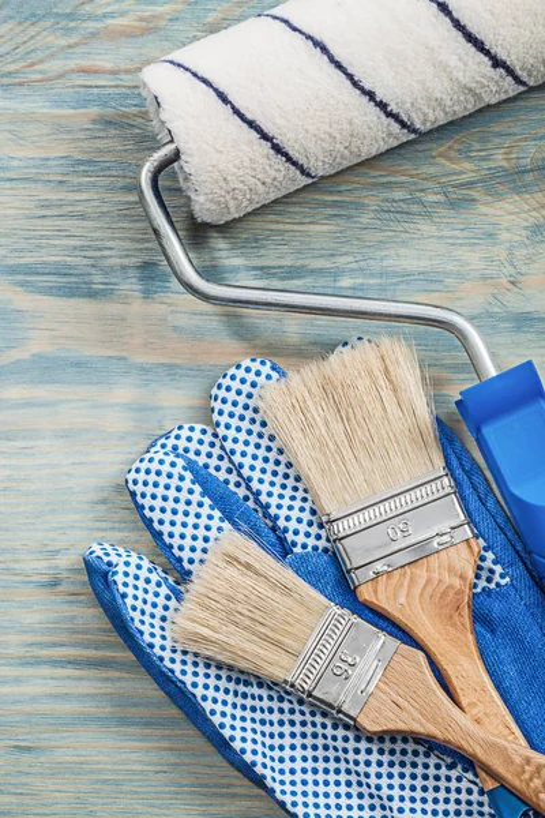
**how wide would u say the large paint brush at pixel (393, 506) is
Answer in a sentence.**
From the image, the width of the large paint brush at pixel (393, 506) is estimated at 5.1 centimetres.

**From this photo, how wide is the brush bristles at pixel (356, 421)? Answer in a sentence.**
The real width of the brush bristles at pixel (356, 421) is roughly 5.9 centimetres.

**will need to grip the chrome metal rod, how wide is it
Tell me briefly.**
The width of the chrome metal rod is 0.7 centimetres.

